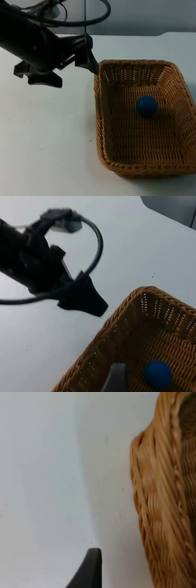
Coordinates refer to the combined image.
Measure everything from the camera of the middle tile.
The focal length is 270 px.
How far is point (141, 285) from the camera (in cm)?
58.4
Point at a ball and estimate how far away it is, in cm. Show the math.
Pixel: (158, 374)
Edge pixels: (147, 364), (168, 385)
Size in pixels = sqrt((168 - 147)**2 + (385 - 364)**2) = 30 px
Physical size ~ 4.6 cm
Depth = focal length * physical size / size in pixels = 270 * 4.6 / 30 = 41.4 cm
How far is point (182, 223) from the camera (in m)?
0.733
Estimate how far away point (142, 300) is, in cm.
49.7
